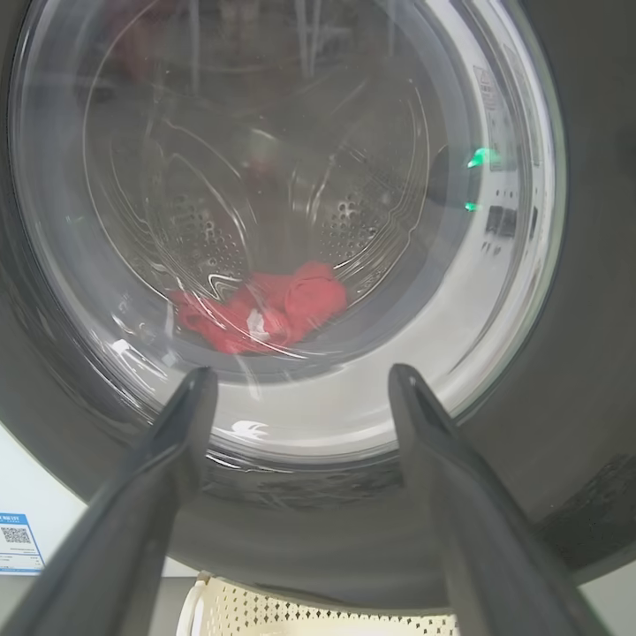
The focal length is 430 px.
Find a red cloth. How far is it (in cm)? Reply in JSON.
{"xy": [279, 306], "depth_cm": 40.3}
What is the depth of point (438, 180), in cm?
32.0
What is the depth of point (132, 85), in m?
0.295
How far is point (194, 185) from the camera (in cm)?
35.2
